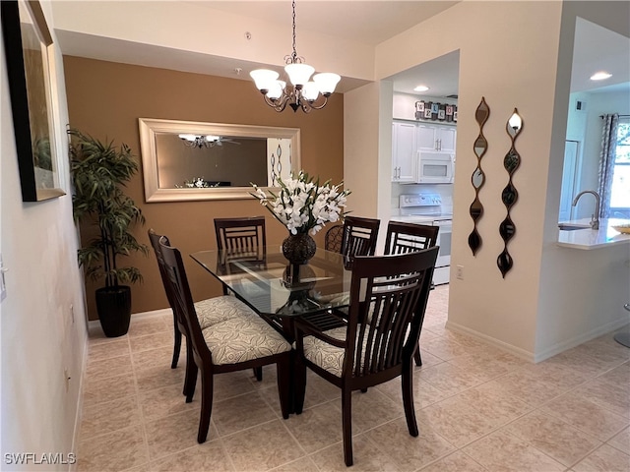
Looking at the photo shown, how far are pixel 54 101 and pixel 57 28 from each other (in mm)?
814

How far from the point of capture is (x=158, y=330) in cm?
338

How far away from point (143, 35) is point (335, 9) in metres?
1.57

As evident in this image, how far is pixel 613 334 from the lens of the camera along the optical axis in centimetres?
319

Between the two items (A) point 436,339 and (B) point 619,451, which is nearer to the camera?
(B) point 619,451

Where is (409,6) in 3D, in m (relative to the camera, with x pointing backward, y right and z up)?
(-3.09, 0.79, 1.93)

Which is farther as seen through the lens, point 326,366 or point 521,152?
point 521,152

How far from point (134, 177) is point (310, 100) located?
1942 millimetres

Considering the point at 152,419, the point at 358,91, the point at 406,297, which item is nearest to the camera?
the point at 406,297

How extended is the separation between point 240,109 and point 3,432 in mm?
3527

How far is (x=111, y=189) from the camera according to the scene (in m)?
3.01

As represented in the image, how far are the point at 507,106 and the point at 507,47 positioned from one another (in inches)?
16.5

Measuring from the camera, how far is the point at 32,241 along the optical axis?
4.43 feet

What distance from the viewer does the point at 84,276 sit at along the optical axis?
3.35m

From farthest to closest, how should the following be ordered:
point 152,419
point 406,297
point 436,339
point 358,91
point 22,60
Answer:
point 358,91 > point 436,339 > point 152,419 > point 406,297 > point 22,60

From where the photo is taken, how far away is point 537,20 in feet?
8.09

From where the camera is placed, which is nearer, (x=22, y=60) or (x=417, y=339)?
(x=22, y=60)

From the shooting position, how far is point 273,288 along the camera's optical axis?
218 centimetres

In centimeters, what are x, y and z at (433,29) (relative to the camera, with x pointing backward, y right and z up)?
(-327, 105, 183)

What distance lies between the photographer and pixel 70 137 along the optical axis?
310 cm

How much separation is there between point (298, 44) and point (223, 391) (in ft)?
10.1

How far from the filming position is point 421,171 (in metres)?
4.99

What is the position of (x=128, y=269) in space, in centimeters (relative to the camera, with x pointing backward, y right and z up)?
(-319, -161, -29)
